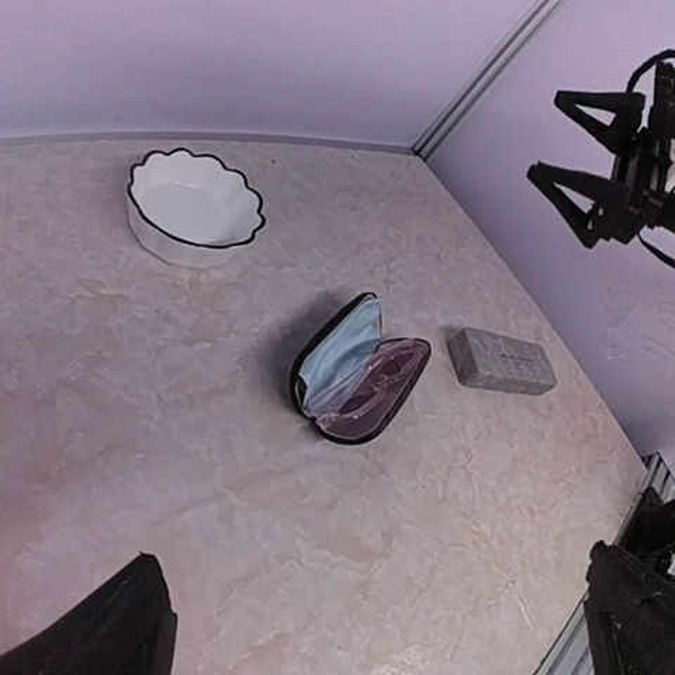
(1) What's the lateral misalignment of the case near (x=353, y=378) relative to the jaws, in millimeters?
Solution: Approximately 17 millimeters to the left.
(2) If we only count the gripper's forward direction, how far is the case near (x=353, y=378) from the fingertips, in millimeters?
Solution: Estimated 319 millimeters.
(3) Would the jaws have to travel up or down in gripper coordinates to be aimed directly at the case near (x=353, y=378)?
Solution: Shift down.
